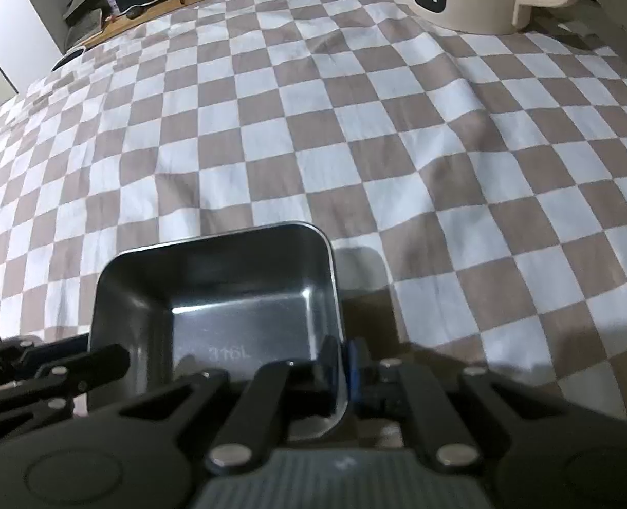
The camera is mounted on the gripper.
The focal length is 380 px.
Relative to the camera, is the dish at pixel x=221, y=298 farther off than the table at pixel x=439, y=118?
(A) No
(B) Yes
Answer:
A
Compare the depth of point x=560, y=258 and point x=58, y=234. Which is farther?
(A) point x=58, y=234
(B) point x=560, y=258
Answer:
A
From this vantage point, how far off is point x=553, y=99?
(A) 0.268 m
(B) 0.131 m
Answer:
A
